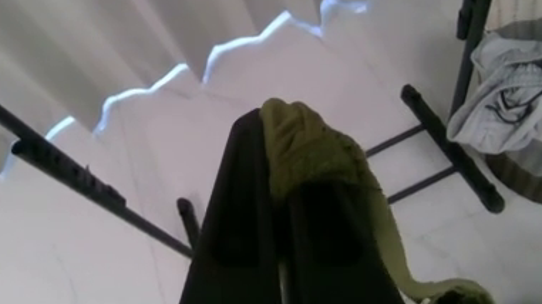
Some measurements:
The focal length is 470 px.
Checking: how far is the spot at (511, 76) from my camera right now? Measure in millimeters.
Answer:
Maybe 787 mm.
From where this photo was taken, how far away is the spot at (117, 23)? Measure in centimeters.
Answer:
131.2 cm.
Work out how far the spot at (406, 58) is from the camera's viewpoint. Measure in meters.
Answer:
Estimated at 1.399 m.
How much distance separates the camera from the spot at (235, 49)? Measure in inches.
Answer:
Roughly 61.7 in.
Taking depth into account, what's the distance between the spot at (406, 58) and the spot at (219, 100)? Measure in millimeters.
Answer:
I'd say 586 mm.
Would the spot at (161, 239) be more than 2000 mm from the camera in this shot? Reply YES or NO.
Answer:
NO
